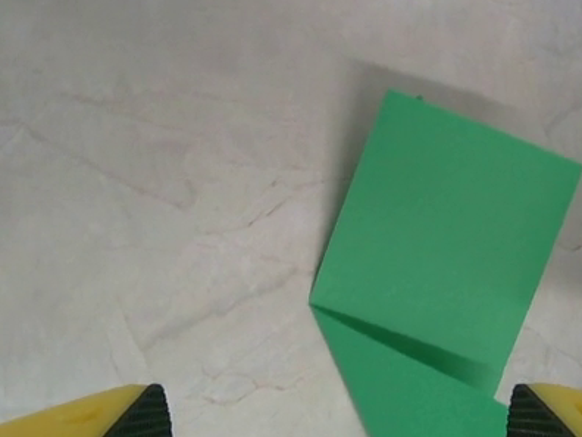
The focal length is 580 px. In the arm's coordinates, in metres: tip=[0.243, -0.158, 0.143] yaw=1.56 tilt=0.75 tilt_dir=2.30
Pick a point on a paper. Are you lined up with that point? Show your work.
Paper: pixel (450, 221)
Where the gripper would land if it went straight down: (125, 306)
Gap right in the image ≈ 0.125 m
Gap up in the image ≈ 0.027 m
Image right, in the arm's axes = (cos(yaw), sin(yaw)) = (cos(1.56), sin(1.56)) = (0.011, 1.000)
Image up, in the arm's axes = (-sin(yaw), cos(yaw)) = (-1.000, 0.011)
Move = gap right · image right + gap up · image up = 0.125 · (0.011, 1.000) + 0.027 · (-1.000, 0.011) = (-0.026, 0.125) m
New position = tip + move = (0.243, -0.158) + (-0.026, 0.125) = (0.217, -0.033) m
Distance to move = √((-0.026)² + 0.125²) = 0.128 m
Lined up (within 0.02 m)? 0.128 ≥ 0.02, so no
